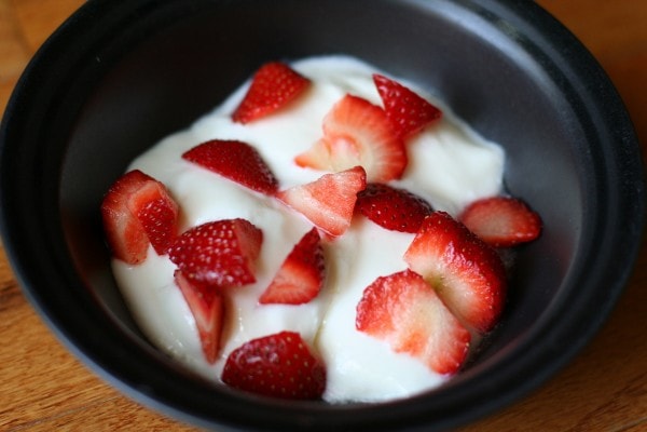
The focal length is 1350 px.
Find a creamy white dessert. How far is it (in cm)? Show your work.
Pixel: (346, 257)
Endpoints: (146, 335), (472, 131)
Span in pixels = √((472 - 146)² + (335 - 131)²) = 385 px
Physical span ≈ 10.6 cm
Depth = focal length · physical span / span in pixels = 1350 · 10.6 / 385 = 37.2 cm
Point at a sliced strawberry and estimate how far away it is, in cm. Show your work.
Pixel: (459, 270)
Endpoints: (424, 221), (497, 320)
Span in pixels = √((497 - 424)² + (320 - 221)²) = 123 px
Physical span ≈ 3.3 cm
Depth = focal length · physical span / span in pixels = 1350 · 3.3 / 123 = 36.2 cm
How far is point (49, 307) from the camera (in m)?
0.32
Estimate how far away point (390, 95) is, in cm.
40.0
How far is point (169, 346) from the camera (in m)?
0.35
